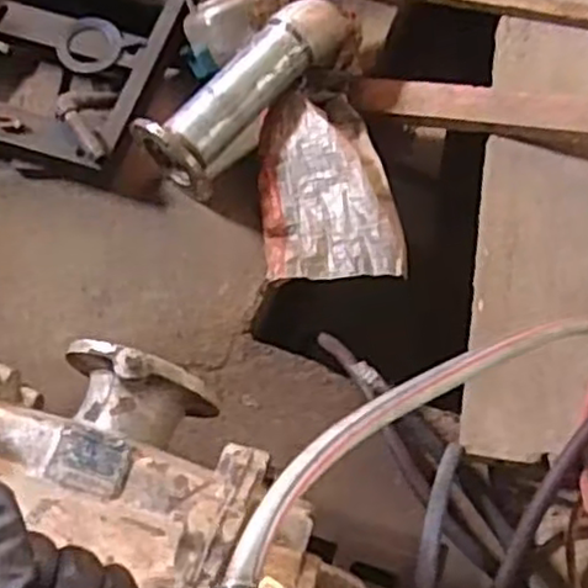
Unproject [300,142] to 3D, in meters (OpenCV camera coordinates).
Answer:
(0.012, -0.291, 1.562)

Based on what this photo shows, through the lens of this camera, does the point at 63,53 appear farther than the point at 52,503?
Yes

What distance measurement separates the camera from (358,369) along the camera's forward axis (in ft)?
4.66

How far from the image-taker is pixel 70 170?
1620mm

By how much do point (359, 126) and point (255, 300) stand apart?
17.19 inches

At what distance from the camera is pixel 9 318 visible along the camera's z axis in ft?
4.97

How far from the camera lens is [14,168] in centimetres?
162.0

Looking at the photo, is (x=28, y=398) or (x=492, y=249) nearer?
(x=28, y=398)

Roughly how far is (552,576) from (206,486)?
27.54 inches

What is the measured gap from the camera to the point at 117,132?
5.354 ft

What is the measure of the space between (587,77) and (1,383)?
1263 millimetres

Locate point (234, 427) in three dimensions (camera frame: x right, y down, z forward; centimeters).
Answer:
(-10.2, 23.0, 144.0)

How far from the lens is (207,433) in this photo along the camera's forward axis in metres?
1.43

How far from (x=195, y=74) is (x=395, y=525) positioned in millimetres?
979

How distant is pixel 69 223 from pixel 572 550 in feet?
3.53

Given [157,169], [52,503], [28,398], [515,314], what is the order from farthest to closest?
1. [157,169]
2. [515,314]
3. [28,398]
4. [52,503]

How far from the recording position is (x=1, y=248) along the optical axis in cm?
158.6

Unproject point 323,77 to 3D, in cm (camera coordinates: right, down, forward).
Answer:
(6.0, -44.0, 164.4)

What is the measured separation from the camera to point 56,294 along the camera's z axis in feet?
5.05

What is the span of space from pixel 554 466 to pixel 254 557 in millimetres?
929

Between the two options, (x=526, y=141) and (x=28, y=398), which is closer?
(x=28, y=398)

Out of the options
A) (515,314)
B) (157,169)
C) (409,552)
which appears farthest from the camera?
(157,169)

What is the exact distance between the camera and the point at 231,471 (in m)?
0.94
